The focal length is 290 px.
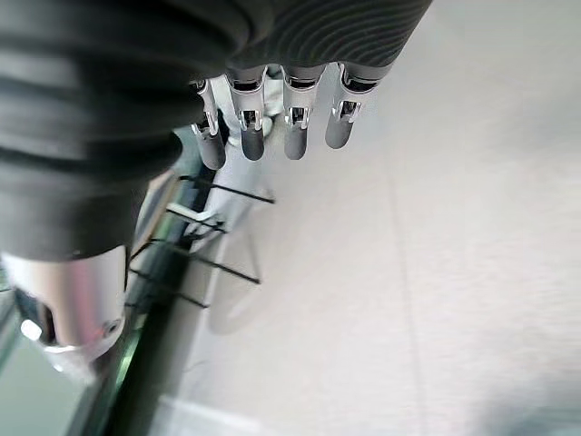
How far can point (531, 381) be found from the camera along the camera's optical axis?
0.426m

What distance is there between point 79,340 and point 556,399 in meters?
0.582

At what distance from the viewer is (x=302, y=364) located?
0.820 meters

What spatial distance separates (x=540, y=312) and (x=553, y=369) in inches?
3.57

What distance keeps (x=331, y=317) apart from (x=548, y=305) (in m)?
0.475

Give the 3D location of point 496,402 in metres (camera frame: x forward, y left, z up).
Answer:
(0.446, -0.346, -0.270)

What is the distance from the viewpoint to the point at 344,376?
2.279ft

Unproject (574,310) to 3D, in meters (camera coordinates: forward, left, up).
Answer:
(0.429, -0.455, -0.120)

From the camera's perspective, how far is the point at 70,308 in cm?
11.5

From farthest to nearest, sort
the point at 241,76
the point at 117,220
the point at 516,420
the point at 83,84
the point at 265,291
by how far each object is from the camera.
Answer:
the point at 265,291, the point at 516,420, the point at 241,76, the point at 117,220, the point at 83,84

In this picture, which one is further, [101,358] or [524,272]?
[524,272]

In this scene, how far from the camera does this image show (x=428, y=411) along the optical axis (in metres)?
0.517

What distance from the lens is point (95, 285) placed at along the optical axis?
0.117 meters

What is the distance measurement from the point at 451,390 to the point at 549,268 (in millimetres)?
270

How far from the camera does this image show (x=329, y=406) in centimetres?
68.7

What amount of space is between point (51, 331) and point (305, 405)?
30.12 inches

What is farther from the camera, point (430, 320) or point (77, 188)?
point (430, 320)

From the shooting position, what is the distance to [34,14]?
0.118 feet

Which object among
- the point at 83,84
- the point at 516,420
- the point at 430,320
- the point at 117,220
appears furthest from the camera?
the point at 430,320

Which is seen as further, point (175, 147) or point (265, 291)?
point (265, 291)

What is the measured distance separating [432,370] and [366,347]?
164 mm

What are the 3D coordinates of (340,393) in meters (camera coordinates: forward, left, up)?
(0.680, -0.153, -0.386)

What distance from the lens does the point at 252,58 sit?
6.8cm
